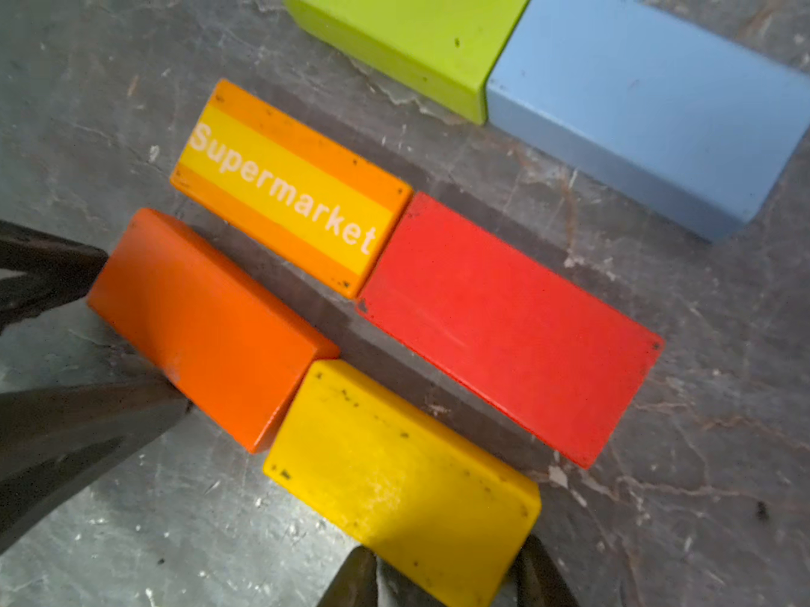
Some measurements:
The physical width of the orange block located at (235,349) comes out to 3.2 cm.
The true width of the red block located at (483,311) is 2.8 cm.
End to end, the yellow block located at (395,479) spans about 5.9 cm.
